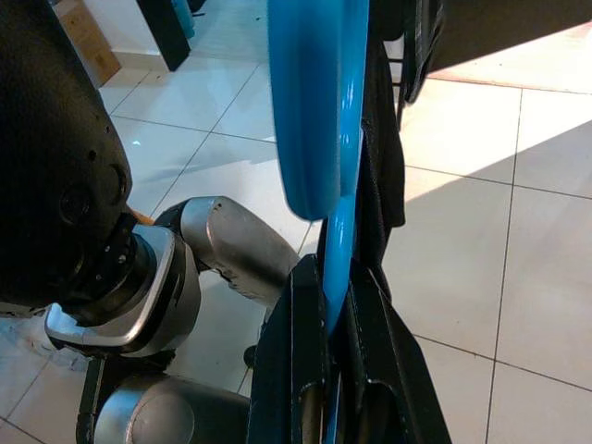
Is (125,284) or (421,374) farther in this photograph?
(125,284)

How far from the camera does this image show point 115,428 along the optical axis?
0.924 ft

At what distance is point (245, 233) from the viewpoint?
0.468 m

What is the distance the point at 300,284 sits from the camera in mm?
83

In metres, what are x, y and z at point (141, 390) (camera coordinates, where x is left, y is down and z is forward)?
(0.124, 0.143, 0.297)

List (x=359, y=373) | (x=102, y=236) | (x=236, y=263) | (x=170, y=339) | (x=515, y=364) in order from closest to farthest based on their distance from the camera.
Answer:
(x=359, y=373)
(x=102, y=236)
(x=170, y=339)
(x=236, y=263)
(x=515, y=364)

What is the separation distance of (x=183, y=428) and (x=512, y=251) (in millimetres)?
1007

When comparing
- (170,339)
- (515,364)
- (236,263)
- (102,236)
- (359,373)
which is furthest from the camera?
(515,364)

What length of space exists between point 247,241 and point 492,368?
0.708 meters

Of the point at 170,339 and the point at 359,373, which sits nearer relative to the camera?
the point at 359,373

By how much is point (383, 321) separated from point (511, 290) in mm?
1049

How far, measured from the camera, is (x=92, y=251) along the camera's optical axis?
22.1cm

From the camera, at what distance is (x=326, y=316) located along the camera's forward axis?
7.6 cm

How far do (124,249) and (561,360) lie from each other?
3.223 feet

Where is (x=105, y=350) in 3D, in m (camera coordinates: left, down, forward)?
(0.144, 0.104, 0.280)

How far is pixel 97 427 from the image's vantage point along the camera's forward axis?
0.948 feet

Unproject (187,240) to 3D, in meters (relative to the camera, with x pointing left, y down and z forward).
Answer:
(0.123, 0.031, 0.419)

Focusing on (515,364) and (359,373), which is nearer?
(359,373)

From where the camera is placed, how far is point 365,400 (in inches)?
2.59

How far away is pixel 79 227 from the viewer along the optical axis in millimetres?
195

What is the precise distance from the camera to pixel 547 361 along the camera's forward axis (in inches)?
33.37

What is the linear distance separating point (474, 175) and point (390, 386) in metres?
1.288

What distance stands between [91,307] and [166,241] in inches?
3.38
